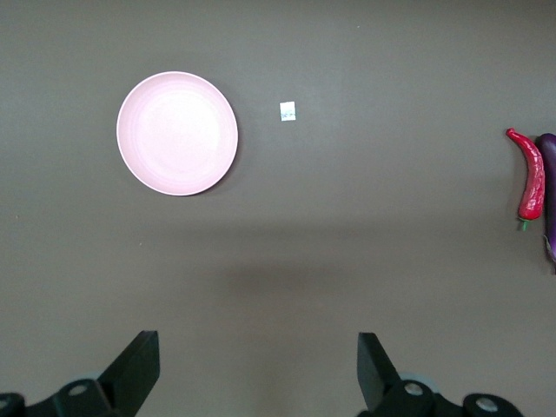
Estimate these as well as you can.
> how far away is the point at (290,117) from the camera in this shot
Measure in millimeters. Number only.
563
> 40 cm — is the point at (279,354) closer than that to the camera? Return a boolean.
false
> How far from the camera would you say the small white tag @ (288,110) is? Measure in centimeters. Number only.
56
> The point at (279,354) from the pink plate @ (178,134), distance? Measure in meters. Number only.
0.43
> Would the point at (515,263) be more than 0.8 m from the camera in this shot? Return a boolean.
false
